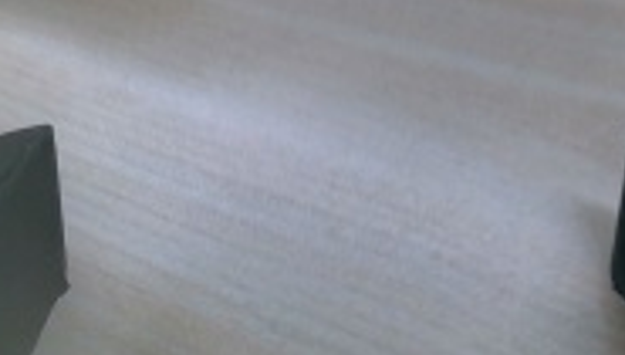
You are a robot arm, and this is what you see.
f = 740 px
Please report the distance between the lens and point (55, 123). Answer in centimeters. A rough figure will do. Say it as you would aloud.
Fourteen centimetres

Distance between point (55, 123) and point (11, 109) please
Answer in centimeters. A rough figure will do. Say it as you would aloud.
One centimetre

is point (11, 109) more distant from the lens than point (474, 349)
Yes

Is point (92, 238) less than 9 centimetres away from where the picture was taken?
No

Tell me the distance from the viewpoint to point (271, 21). Answer in centimeters. A rough figure will do. Say it as you would aloud.
Fourteen centimetres

How far are point (92, 238) and point (258, 228) from each other? Answer in centimeters. A rough figure will do. Say it as you would aloud.
Three centimetres

